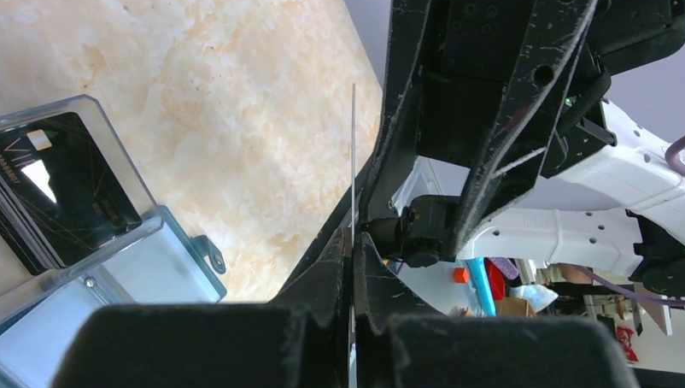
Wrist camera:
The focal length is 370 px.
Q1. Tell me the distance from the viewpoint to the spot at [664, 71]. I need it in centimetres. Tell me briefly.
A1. From the viewpoint of this photo, the spot at [664, 71] is 50.6 cm away.

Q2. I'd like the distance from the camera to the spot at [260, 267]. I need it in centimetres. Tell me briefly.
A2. In this image, the depth of the spot at [260, 267] is roughly 39.9 cm.

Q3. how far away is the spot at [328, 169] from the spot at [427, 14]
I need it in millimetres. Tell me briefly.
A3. From the spot at [427, 14] to the spot at [328, 169] it is 356 mm.

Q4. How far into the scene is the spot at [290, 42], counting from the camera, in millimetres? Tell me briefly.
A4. Measured from the camera, the spot at [290, 42] is 484 mm away.

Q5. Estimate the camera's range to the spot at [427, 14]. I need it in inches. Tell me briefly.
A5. The depth of the spot at [427, 14] is 6.6 in.

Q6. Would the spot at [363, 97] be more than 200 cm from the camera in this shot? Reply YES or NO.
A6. NO

